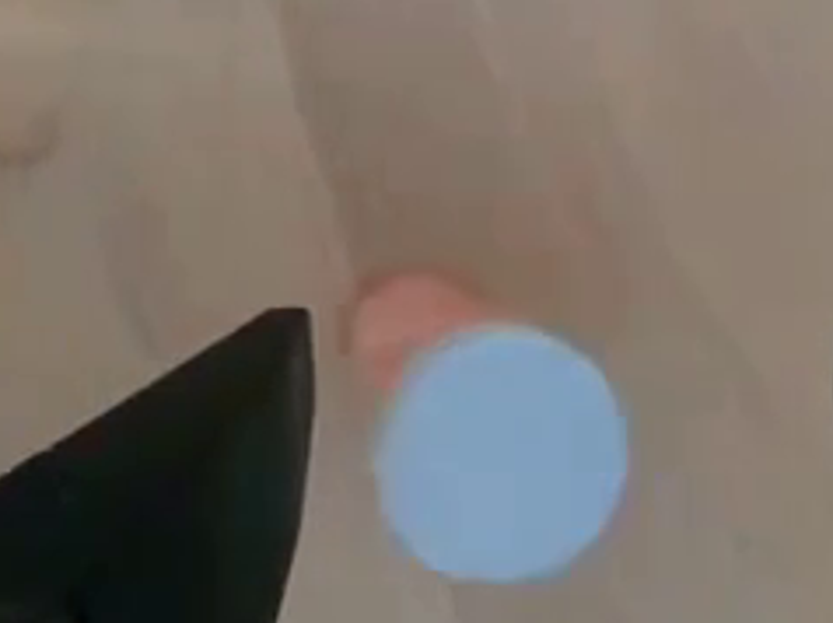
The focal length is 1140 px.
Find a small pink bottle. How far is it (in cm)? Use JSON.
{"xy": [502, 449], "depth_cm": 11.4}
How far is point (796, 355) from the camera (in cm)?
18.7
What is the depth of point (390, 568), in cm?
17.6
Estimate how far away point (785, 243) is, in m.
0.186
